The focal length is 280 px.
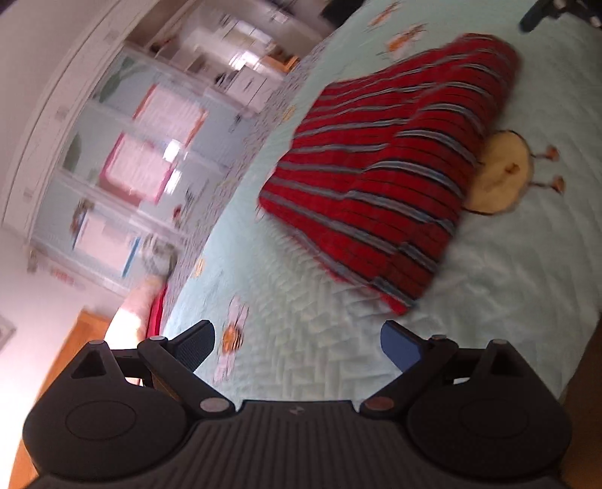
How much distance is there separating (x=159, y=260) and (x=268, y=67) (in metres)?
2.045

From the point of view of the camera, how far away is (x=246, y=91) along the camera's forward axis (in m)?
2.147

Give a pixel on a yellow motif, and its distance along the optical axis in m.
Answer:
[500,173], 0.151 m

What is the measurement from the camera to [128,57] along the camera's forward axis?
163.8 centimetres

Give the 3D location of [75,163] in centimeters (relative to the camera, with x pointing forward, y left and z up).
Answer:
(175.8, 199.8, 85.2)

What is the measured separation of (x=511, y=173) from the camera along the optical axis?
142 mm

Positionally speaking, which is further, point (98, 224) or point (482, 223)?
point (98, 224)

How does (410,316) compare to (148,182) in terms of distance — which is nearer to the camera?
(410,316)

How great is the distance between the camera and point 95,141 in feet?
5.868

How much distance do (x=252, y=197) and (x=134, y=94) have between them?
215.6cm

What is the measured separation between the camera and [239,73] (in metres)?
2.057

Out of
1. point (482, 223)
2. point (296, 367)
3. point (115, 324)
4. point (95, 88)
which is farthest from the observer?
point (95, 88)

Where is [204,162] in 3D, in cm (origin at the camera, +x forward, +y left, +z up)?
(225.3, 84.7, 85.9)

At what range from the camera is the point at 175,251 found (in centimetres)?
236.7

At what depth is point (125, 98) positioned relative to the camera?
1.786 metres

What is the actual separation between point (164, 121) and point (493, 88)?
2525mm

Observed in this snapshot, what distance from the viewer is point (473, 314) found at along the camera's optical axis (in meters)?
0.137

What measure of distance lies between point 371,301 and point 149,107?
2.572 meters

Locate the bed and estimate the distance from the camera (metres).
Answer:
[507,263], 0.129 metres
